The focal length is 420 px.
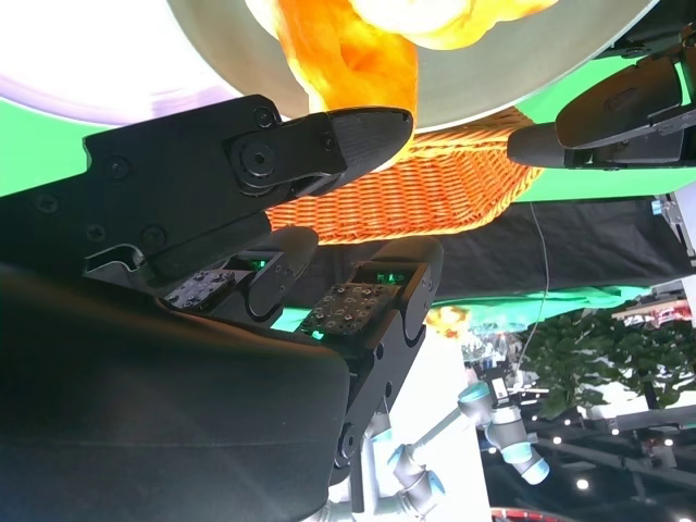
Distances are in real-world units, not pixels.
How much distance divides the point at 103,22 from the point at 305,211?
0.788ft

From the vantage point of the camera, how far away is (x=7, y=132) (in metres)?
0.336

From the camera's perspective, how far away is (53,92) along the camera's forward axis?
0.298m

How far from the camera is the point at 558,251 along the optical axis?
37.23 inches

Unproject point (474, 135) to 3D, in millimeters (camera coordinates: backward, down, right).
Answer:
(-291, -86, 83)

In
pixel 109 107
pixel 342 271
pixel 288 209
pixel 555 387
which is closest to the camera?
pixel 109 107

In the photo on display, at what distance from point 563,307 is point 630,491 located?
5306mm

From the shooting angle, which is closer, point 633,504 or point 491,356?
point 491,356

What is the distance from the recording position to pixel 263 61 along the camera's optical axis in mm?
212

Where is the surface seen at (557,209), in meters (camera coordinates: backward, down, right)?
(-0.970, -0.117, 0.467)

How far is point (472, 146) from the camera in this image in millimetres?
298

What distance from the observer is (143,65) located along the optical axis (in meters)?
0.282

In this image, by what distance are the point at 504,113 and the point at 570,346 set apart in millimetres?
3915

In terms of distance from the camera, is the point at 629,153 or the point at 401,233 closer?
the point at 629,153

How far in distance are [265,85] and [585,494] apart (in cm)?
611.2

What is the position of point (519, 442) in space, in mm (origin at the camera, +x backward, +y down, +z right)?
(-1044, 453, 409)

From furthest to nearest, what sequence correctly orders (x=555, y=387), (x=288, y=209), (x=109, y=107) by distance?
(x=555, y=387)
(x=288, y=209)
(x=109, y=107)

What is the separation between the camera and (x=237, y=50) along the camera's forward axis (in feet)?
0.666

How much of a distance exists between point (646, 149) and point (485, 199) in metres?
0.249

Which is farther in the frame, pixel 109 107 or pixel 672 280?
pixel 672 280

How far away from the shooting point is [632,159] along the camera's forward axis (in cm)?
19.0

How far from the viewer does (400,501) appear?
5.030ft

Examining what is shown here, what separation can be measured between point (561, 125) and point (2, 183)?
48.3cm
